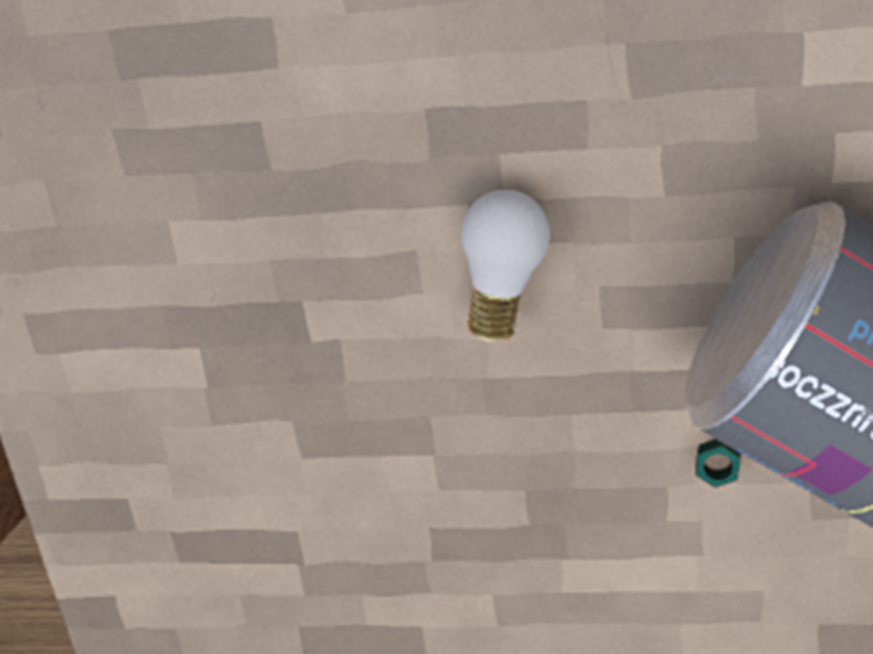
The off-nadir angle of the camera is 25°.
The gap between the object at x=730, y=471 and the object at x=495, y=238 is 0.067 m.
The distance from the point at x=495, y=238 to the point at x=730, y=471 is 0.105 m.
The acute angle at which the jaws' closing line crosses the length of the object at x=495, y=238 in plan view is 80°.
